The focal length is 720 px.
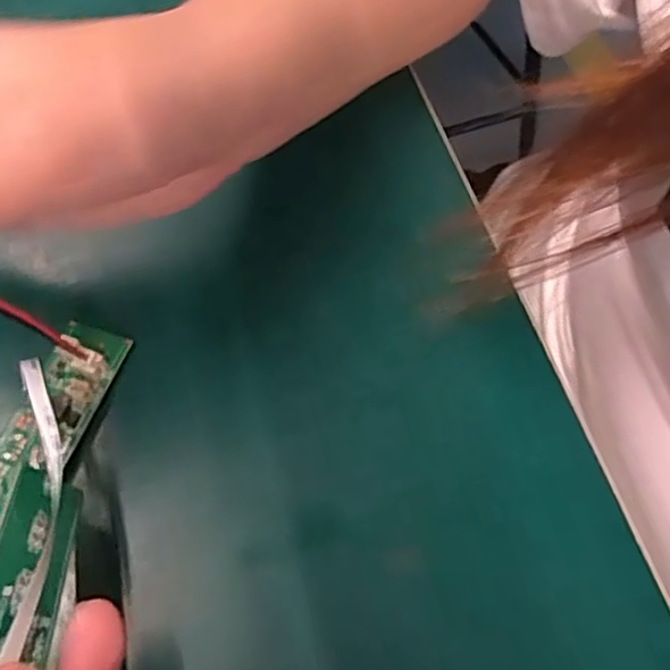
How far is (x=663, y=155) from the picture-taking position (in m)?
0.185

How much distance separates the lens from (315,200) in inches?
9.92

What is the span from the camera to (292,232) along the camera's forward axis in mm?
251

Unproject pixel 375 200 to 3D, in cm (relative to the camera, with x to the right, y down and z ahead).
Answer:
(1.3, -5.0, 25.4)

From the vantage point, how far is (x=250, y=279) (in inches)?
9.71

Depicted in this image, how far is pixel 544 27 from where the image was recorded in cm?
28.7

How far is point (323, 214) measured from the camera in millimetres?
252

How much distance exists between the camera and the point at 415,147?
0.835ft

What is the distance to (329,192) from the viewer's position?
0.829 ft

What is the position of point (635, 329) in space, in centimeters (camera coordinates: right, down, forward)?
(9.2, -0.6, 24.2)

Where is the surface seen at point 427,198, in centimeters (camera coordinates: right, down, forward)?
(3.1, -5.1, 25.3)

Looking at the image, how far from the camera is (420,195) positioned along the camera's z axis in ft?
0.831
